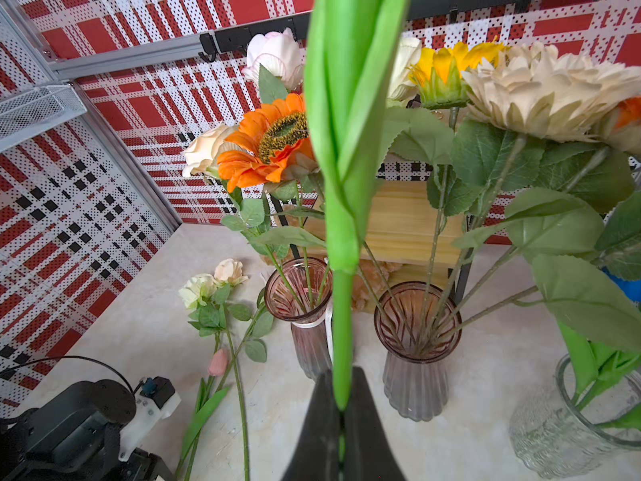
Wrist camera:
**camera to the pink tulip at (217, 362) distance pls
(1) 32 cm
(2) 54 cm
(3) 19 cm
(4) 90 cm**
(2)

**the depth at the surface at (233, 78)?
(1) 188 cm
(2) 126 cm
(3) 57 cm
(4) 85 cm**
(3)

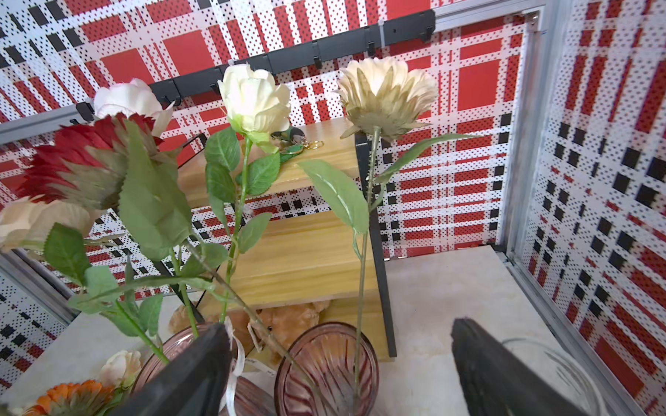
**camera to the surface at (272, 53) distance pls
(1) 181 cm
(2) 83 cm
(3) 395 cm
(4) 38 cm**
(4)

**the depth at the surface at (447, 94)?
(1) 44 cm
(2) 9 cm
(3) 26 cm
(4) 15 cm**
(1)

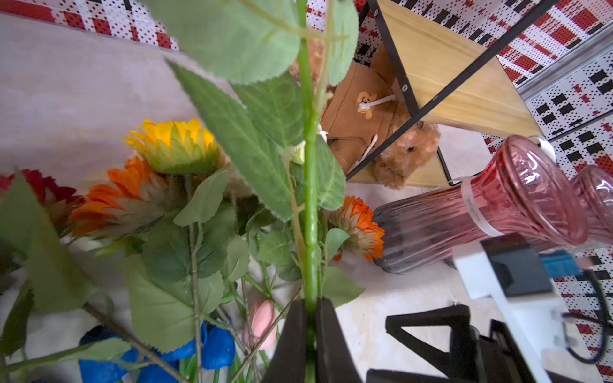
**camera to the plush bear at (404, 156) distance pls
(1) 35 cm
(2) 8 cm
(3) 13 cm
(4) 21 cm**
(1)

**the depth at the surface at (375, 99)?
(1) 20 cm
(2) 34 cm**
(2)

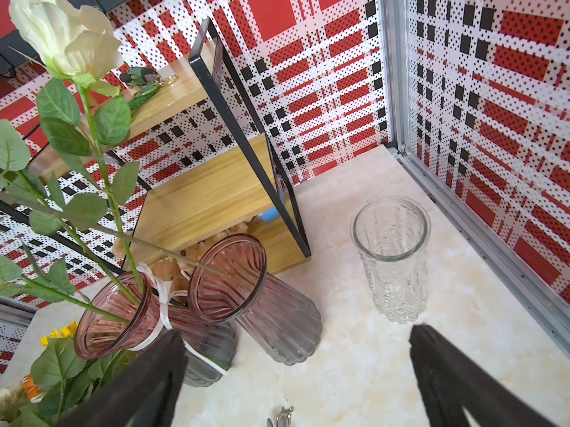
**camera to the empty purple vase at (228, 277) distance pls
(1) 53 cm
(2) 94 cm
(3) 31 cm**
(3)

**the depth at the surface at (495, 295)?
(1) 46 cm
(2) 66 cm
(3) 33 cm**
(3)

